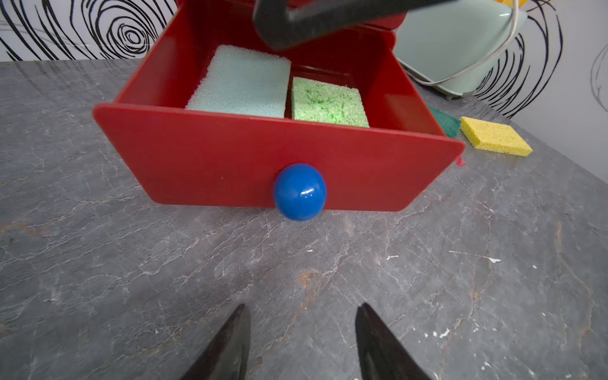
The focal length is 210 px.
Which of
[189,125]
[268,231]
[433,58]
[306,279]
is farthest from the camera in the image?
[433,58]

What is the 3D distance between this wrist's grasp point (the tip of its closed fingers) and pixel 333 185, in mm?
72

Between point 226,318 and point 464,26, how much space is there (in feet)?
2.021

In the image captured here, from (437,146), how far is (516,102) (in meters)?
0.654

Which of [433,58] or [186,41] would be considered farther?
[433,58]

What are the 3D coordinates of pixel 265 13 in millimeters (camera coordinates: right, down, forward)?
(-15, -67, 85)

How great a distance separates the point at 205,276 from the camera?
18.6 centimetres

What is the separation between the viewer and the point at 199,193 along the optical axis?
13.1cm

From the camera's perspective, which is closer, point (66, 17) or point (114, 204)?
point (114, 204)

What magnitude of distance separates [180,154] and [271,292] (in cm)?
13.4

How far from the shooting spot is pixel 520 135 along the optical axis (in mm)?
472

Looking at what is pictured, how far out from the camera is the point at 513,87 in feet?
1.752

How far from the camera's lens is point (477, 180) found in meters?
0.344

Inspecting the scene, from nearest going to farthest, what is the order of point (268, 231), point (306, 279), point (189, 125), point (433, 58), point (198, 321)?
point (189, 125), point (198, 321), point (306, 279), point (268, 231), point (433, 58)

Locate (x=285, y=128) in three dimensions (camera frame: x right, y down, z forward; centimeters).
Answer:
(-0.8, -2.8, 10.2)

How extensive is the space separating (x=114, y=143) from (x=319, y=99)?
155 mm

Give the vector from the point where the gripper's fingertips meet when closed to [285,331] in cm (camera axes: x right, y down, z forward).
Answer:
(-1.4, 5.6, 7.8)

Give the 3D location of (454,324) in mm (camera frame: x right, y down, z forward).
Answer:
(145, 119, 202)

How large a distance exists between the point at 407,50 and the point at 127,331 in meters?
0.684

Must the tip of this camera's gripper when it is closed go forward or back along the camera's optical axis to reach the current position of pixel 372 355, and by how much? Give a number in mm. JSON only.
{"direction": "back", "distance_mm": 21}

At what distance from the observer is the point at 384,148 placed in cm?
11.7

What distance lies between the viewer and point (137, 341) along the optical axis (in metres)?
0.152

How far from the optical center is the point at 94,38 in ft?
1.167

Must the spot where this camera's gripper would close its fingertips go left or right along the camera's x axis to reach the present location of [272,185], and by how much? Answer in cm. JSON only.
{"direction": "left", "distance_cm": 1.8}

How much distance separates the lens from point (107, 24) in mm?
354

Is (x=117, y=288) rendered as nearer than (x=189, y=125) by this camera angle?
No

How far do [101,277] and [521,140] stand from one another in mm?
668
